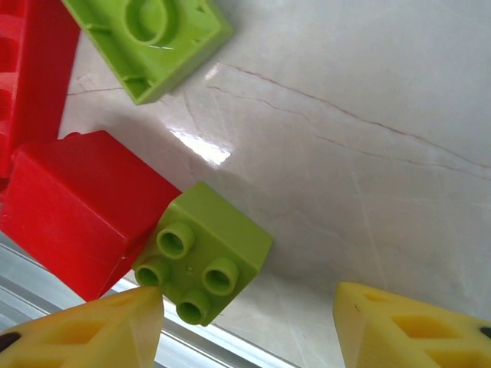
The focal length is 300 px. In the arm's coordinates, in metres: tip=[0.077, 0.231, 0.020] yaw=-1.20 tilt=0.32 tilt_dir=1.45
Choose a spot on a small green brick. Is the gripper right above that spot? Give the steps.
Small green brick: pixel (203, 249)
Spot straight below the gripper: (257, 272)
Offset right in the picture ~ -0.010 m
Offset up in the picture ~ 0.018 m
Picture right, in the arm's axes = (cos(yaw), sin(yaw)) = (cos(-1.20), sin(-1.20)) = (0.362, -0.932)
Picture up, in the arm's axes = (-sin(yaw), cos(yaw)) = (0.932, 0.362)
Move = offset right * picture right + offset up * picture up = -0.010 * (0.362, -0.932) + 0.018 * (0.932, 0.362) = (0.013, 0.016) m
Target = tip + move = (0.077, 0.231) + (0.013, 0.016) = (0.090, 0.247) m
Length of the move = sqrt(0.013**2 + 0.016**2) = 0.021 m
Lined up (within 0.02 m)? 0.021 >= 0.02, so no
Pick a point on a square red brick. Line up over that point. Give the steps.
Square red brick: pixel (77, 207)
Spot straight below the gripper: (257, 272)
Offset right in the picture ~ -0.041 m
Offset up in the picture ~ 0.032 m
Picture right, in the arm's axes = (cos(yaw), sin(yaw)) = (cos(-1.20), sin(-1.20)) = (0.362, -0.932)
Picture up, in the arm's axes = (-sin(yaw), cos(yaw)) = (0.932, 0.362)
Move = offset right * picture right + offset up * picture up = -0.041 * (0.362, -0.932) + 0.032 * (0.932, 0.362) = (0.015, 0.050) m
Target = tip + move = (0.077, 0.231) + (0.015, 0.050) = (0.092, 0.281) m
Length of the move = sqrt(0.015**2 + 0.050**2) = 0.052 m
Lined up before the move (within 0.02 m)? 0.052 >= 0.02, so no
